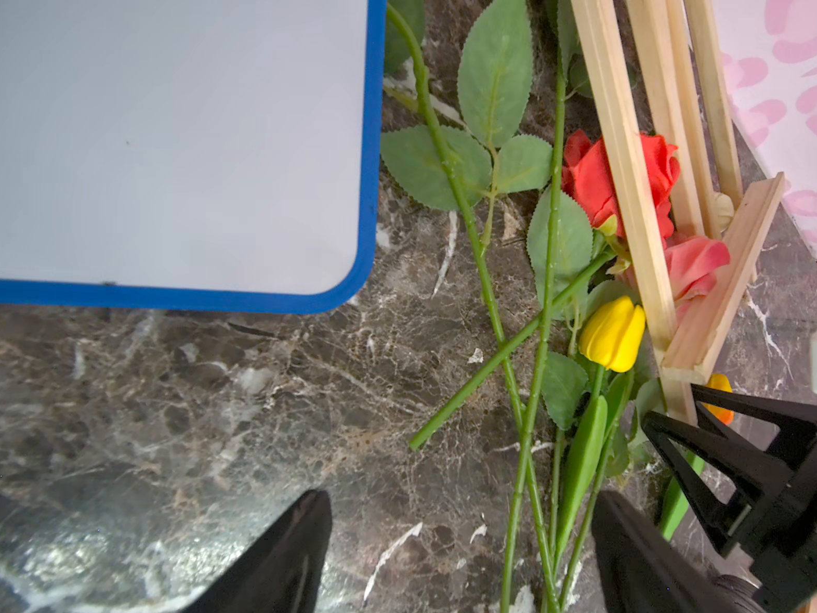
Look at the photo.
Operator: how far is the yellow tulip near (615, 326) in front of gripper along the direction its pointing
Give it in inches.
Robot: 4.9 in
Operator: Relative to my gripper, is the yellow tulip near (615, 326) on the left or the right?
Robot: right
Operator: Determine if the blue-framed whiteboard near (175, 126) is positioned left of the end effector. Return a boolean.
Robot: true
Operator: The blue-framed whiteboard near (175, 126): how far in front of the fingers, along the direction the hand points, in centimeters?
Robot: 4.5 cm
